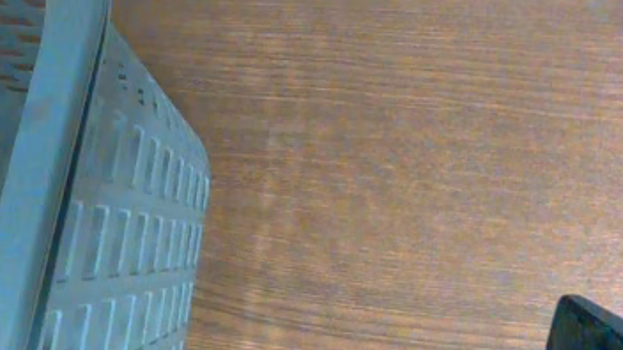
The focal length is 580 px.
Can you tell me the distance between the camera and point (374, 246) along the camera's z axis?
407 mm

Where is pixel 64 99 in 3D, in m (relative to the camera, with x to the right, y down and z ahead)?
(-0.064, -0.019, 0.144)

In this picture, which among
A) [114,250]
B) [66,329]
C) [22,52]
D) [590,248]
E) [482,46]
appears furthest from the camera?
[482,46]

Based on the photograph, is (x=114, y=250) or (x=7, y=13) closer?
(x=114, y=250)

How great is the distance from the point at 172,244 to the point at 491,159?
0.223 m

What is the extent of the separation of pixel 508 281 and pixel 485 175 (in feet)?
0.233

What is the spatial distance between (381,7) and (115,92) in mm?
275

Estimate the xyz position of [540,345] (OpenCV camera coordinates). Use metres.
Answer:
(0.145, 0.108, 0.384)

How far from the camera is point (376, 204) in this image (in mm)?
411

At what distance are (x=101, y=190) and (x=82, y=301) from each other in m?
0.040

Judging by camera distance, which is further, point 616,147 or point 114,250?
point 616,147

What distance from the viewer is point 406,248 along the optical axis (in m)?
0.404

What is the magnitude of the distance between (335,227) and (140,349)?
16.8 cm

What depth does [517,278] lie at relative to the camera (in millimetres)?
392

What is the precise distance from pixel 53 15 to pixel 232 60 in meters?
0.298

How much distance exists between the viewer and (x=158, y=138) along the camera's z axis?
0.888ft

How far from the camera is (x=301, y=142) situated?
1.395 ft

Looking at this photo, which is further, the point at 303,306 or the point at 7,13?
the point at 303,306

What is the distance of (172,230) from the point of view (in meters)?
0.322

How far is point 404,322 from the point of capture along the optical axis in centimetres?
39.7

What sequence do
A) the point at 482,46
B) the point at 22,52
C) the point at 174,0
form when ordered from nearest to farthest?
the point at 22,52, the point at 482,46, the point at 174,0

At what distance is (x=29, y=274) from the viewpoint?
139mm

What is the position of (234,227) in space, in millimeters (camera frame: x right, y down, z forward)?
(-57, 38, 423)
